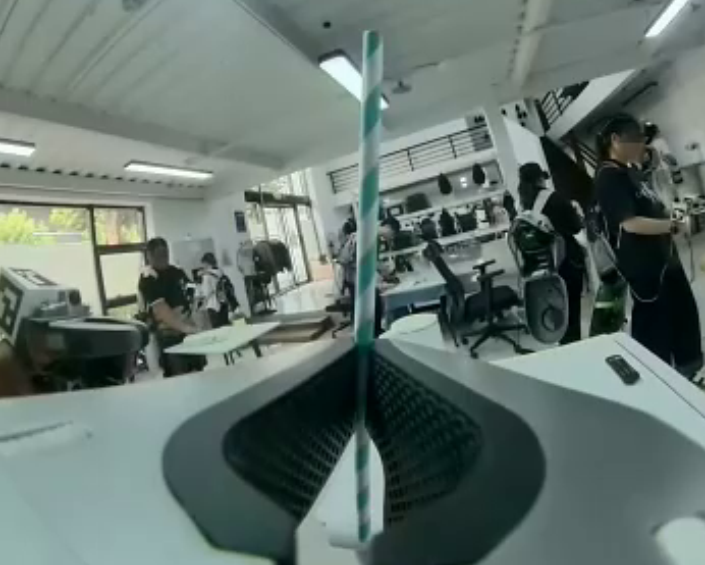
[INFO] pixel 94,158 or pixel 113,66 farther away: pixel 94,158
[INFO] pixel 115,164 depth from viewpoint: 3.45 m
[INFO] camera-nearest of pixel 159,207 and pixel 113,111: pixel 113,111
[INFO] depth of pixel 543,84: 3.12 m
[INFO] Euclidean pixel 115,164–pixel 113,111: 1.62 m
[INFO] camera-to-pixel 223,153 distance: 3.77 m
